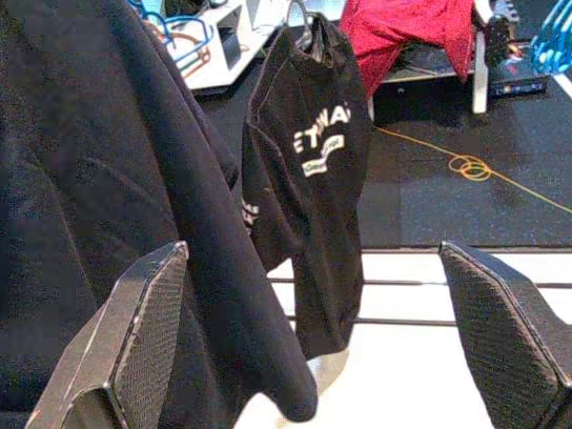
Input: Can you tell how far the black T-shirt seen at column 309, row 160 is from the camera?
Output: 65.8 cm
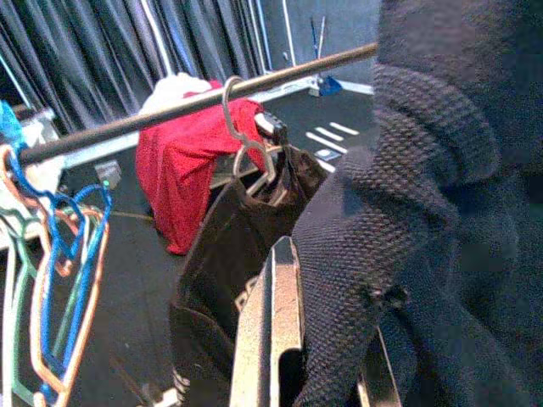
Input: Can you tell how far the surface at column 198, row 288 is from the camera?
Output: 38.5 cm
